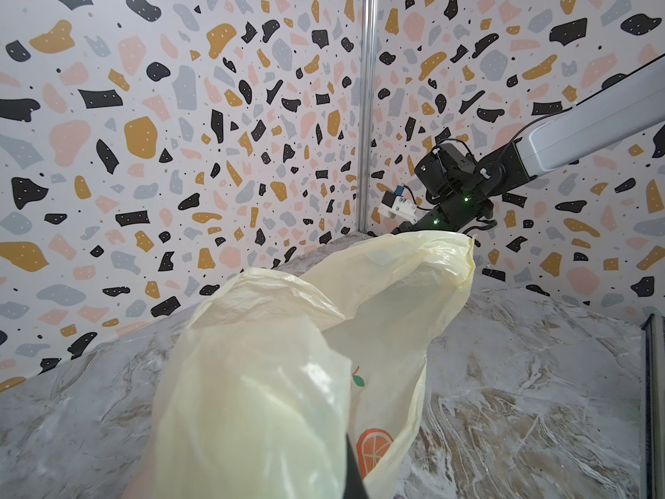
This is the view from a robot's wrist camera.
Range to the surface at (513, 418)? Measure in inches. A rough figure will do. 15 in or so.
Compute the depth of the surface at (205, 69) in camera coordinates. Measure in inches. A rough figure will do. About 21 in from the camera.
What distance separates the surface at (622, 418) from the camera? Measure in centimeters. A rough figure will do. Somewhere near 40 cm.
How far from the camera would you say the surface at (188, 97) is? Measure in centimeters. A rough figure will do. 53 cm, roughly.
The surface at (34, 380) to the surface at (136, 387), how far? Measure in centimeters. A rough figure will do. It comes to 18 cm.
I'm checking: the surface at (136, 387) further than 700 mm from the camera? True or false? False.
